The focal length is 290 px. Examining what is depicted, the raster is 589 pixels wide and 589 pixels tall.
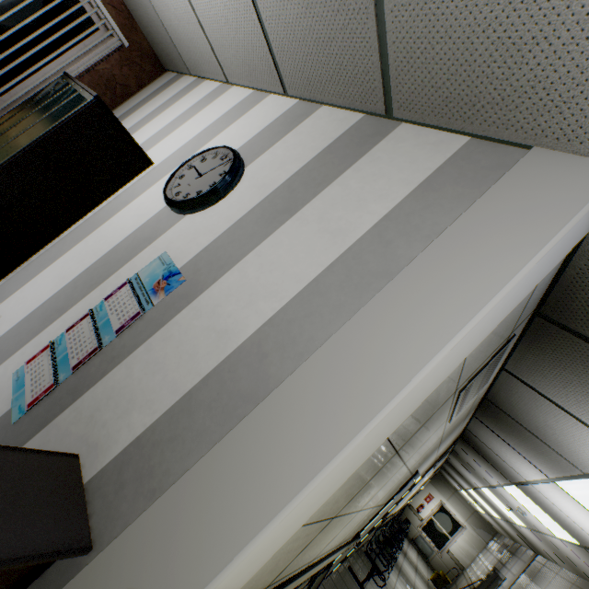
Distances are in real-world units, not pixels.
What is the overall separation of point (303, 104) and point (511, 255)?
181 centimetres

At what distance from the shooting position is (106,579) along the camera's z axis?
0.86 metres

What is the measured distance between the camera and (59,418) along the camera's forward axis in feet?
4.31

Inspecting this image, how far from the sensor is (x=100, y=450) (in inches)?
45.1

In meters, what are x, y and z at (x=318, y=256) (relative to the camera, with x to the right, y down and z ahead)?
(0.11, -0.17, 1.29)

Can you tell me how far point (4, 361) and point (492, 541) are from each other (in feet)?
59.5

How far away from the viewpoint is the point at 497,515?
9305 millimetres

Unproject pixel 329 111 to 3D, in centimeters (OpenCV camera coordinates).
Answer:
(23, -119, 192)

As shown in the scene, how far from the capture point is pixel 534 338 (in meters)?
1.96

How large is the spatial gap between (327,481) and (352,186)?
125 cm

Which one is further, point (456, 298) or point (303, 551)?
point (303, 551)

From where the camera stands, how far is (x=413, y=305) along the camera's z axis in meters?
0.98

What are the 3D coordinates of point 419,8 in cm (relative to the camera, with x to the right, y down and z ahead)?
(48, -110, 113)

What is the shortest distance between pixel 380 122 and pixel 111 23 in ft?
12.8

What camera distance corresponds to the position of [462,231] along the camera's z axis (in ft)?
3.50

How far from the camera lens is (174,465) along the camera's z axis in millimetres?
1009

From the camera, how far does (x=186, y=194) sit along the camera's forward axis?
1.88m

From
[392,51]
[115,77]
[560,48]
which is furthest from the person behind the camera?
[115,77]

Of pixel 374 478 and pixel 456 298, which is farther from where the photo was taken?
pixel 374 478

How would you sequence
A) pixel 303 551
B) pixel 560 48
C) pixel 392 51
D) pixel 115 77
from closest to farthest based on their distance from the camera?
pixel 560 48 < pixel 392 51 < pixel 303 551 < pixel 115 77

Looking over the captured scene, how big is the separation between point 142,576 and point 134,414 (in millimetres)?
513

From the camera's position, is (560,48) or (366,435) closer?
(366,435)

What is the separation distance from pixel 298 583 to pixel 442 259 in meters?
2.27
